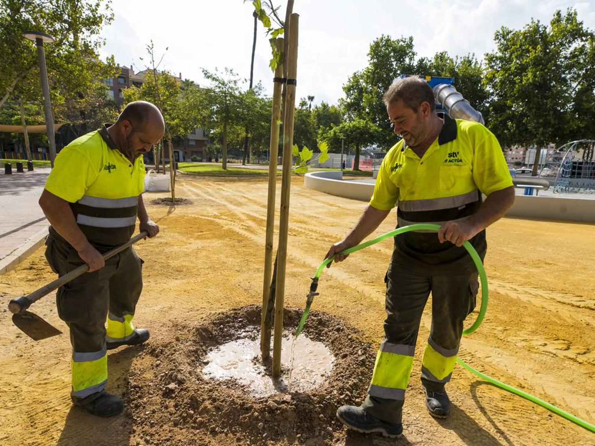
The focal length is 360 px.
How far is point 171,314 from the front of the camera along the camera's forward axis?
3748 millimetres

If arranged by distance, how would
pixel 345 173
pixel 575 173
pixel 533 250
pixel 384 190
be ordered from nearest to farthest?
pixel 384 190
pixel 533 250
pixel 575 173
pixel 345 173

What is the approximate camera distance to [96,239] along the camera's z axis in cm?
241

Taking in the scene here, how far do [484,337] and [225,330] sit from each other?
8.11 ft

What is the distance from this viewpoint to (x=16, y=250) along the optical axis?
538 centimetres

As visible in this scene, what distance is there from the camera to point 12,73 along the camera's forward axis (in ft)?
60.3

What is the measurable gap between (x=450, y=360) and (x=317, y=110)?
5326 centimetres

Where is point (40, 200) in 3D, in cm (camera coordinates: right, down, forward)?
(-144, -13, 210)

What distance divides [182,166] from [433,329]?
106 feet

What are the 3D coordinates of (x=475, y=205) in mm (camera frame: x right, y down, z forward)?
(1061, -103, 2097)

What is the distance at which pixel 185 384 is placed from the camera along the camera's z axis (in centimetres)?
253

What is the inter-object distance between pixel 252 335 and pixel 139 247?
3785mm

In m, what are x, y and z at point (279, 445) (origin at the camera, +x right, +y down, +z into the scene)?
(-0.10, 1.29, 2.10)

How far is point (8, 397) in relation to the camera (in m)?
2.48

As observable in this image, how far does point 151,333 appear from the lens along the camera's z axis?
11.0ft

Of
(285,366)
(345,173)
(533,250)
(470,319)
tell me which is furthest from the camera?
(345,173)

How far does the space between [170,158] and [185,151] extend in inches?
2169

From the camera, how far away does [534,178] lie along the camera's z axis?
2017 cm

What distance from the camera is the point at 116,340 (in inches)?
119

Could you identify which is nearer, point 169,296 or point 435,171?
point 435,171

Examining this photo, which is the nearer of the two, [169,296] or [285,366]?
[285,366]

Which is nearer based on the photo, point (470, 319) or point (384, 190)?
point (384, 190)

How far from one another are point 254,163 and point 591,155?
132 ft
